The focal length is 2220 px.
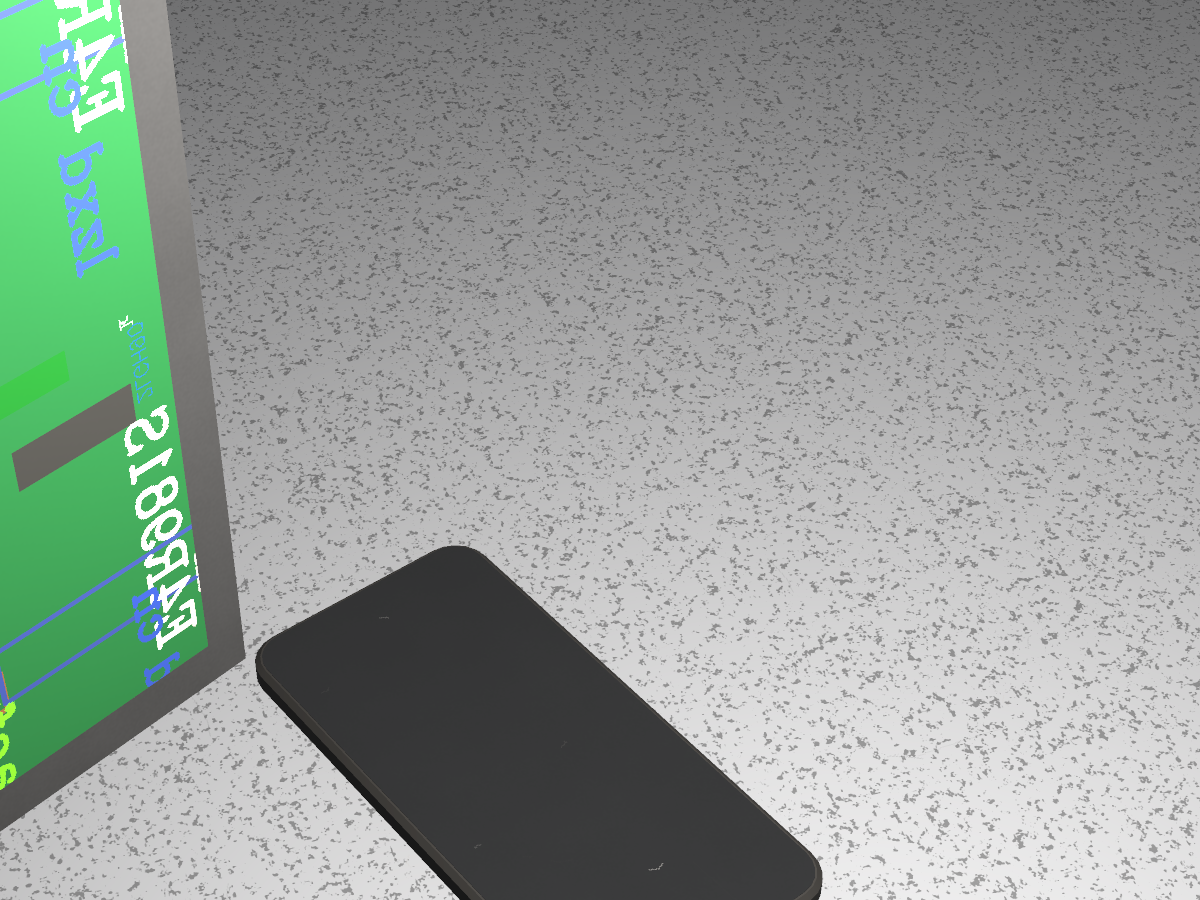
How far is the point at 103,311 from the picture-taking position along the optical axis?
370mm

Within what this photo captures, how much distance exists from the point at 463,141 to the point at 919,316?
181 mm

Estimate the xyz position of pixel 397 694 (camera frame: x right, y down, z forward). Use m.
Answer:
(-0.054, 0.065, 0.587)

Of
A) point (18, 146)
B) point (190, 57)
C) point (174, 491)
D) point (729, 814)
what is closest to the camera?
point (18, 146)

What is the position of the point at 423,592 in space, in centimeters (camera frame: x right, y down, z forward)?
(-4.9, 4.0, 61.5)

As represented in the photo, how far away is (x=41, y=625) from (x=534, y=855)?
0.19m

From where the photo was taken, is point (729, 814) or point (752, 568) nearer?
point (729, 814)

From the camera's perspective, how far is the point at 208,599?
0.43 meters

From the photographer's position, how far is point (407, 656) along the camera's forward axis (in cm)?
59.7

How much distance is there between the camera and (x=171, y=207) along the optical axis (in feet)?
1.22

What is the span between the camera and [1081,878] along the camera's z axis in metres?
0.56

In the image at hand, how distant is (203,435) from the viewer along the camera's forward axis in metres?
0.41

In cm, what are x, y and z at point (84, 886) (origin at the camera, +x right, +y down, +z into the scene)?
(-12.8, 10.8, 54.8)

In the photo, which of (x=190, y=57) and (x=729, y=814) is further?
(x=190, y=57)

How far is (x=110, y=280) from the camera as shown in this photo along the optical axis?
0.37m

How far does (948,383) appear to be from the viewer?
2.298ft

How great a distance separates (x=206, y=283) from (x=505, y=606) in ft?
0.61

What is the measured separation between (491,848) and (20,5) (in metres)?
0.28

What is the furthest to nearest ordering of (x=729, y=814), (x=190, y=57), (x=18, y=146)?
(x=190, y=57) > (x=729, y=814) > (x=18, y=146)

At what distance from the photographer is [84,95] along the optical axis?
0.34 m

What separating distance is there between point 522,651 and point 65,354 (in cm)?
25.1

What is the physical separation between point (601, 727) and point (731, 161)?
0.28 meters
